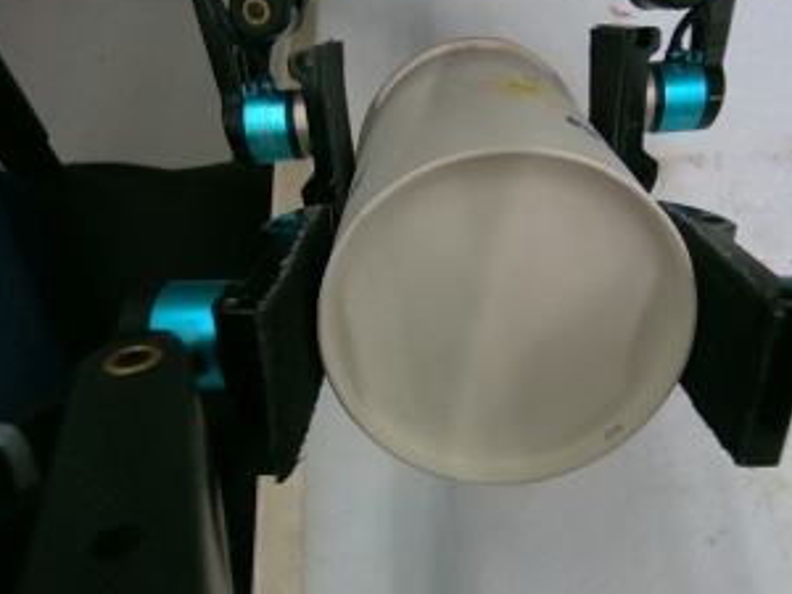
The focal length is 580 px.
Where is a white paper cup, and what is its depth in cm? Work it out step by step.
Pixel: (505, 304)
Edges: (336, 391), (624, 168)
Span in pixels = √((624 − 336)² + (391 − 168)²) = 364 px
Actual span ≈ 5.1 cm
Distance = focal length × actual span ÷ span in pixels = 580 × 5.1 ÷ 364 = 8.1 cm
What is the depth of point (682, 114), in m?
0.121
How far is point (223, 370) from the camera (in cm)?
7.5
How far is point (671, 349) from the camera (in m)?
0.084
